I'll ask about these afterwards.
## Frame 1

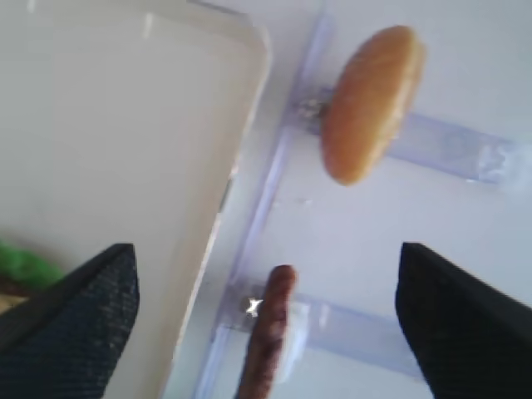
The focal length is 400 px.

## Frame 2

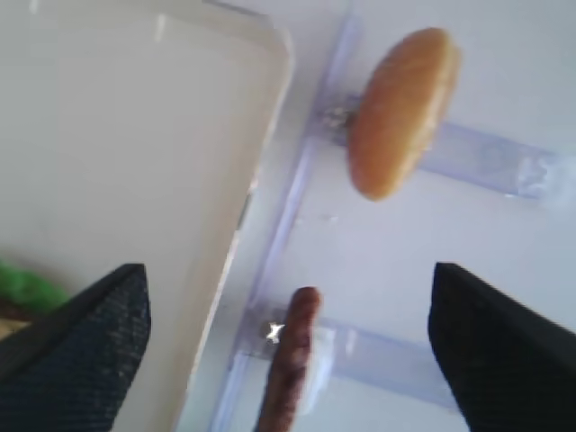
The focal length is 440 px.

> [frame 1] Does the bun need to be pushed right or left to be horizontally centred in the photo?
Left.
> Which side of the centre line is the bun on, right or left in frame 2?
Right.
